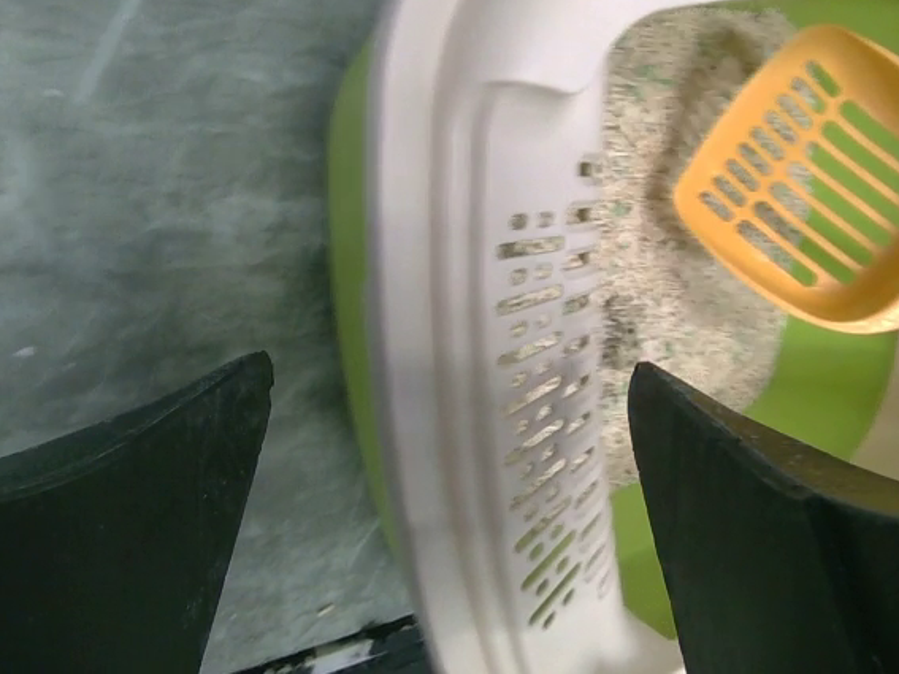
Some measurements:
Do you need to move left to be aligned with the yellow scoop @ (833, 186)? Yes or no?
no
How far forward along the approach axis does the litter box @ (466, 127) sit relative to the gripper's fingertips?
30 mm
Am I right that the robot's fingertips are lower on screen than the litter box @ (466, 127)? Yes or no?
yes
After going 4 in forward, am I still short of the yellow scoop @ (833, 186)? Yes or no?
yes
